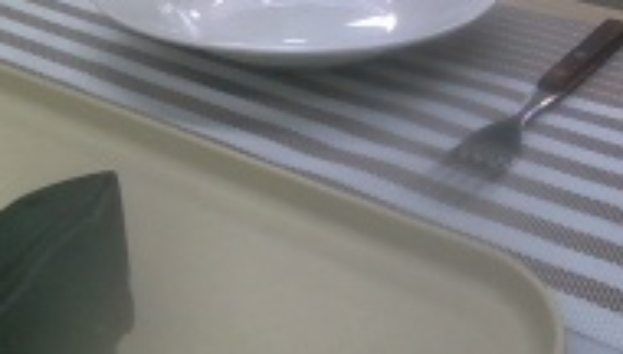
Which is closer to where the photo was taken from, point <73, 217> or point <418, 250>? point <73, 217>
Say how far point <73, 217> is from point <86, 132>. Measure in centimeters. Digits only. 23.0
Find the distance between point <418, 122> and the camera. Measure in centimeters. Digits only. 30.9
